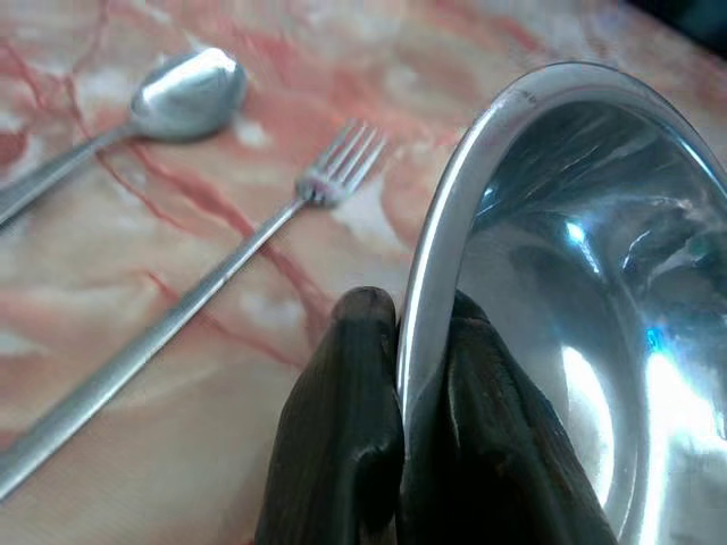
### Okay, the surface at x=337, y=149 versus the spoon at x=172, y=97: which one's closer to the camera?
The closer one is the spoon at x=172, y=97.

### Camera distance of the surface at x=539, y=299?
Roughly 14.8 centimetres.

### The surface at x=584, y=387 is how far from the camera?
15.3 centimetres from the camera.

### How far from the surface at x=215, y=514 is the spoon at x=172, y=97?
It comes to 15.7 centimetres.

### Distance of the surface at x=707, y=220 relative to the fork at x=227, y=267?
Best guess: 15.6 centimetres.

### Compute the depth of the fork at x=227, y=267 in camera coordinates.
Roughly 16.4 centimetres from the viewpoint.

